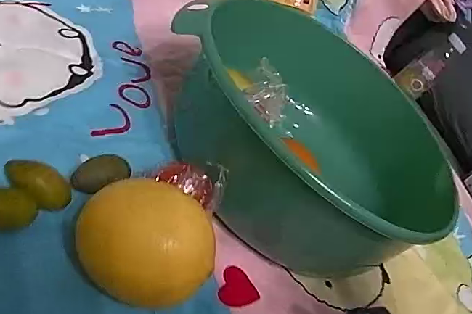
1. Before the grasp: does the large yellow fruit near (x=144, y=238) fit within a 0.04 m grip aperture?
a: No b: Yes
a
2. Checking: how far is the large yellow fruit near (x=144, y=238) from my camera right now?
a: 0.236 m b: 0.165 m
b
